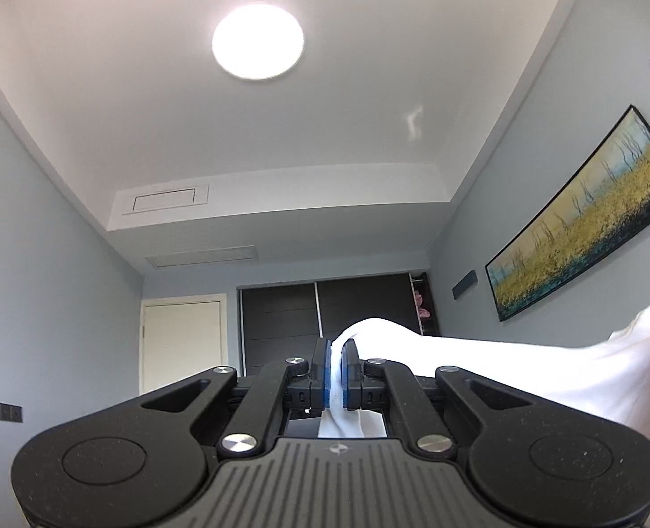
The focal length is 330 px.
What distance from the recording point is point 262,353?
2680 mm

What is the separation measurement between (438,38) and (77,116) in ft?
7.10

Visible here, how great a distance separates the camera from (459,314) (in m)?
2.52

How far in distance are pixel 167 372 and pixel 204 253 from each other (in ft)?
3.50

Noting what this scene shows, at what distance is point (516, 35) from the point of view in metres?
1.21

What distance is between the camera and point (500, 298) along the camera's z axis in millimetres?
1885

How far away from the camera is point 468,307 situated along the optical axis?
2365mm

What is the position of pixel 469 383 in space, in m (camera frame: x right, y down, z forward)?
(0.041, 0.035, 0.086)

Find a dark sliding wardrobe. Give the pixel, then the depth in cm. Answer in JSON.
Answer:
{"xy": [291, 317], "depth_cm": 282.5}

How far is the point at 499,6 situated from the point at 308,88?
1.19 m

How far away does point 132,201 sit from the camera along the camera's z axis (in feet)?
7.17

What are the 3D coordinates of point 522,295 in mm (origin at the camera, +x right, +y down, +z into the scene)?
(1114, 178, 1651)

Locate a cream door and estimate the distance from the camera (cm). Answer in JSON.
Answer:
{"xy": [182, 343], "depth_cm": 262.0}

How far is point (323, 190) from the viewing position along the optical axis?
2.31 metres

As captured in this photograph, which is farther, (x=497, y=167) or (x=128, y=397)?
(x=128, y=397)

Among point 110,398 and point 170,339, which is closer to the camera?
point 110,398

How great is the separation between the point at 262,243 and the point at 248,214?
42.0cm

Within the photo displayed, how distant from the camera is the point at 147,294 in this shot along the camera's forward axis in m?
2.75

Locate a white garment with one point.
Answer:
(536,375)

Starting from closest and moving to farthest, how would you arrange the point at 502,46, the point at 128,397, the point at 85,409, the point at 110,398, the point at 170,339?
the point at 502,46 → the point at 85,409 → the point at 110,398 → the point at 128,397 → the point at 170,339

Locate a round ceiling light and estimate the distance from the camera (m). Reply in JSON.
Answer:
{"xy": [258, 43], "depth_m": 1.413}
